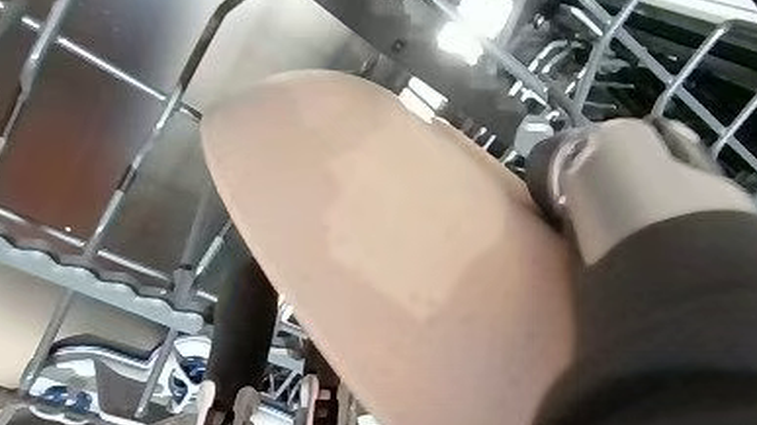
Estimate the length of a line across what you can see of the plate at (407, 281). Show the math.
Physical size ≈ 4.0 cm
Edge pixels: (319, 349), (527, 190)
Size in the image = √((527 − 319)² + (349 − 190)²) = 262 px
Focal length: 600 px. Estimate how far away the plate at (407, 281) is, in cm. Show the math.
Distance = focal length × physical size / size in the image = 600 × 4.0 / 262 = 9.2 cm
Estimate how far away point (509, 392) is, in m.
0.071
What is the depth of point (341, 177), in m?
0.091
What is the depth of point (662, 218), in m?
0.067
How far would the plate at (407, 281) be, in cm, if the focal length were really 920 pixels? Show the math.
Distance = focal length × physical size / size in the image = 920 × 4.0 / 262 = 14.0 cm
